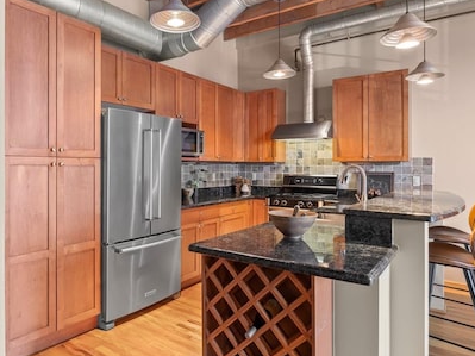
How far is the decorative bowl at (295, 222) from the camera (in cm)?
168.0
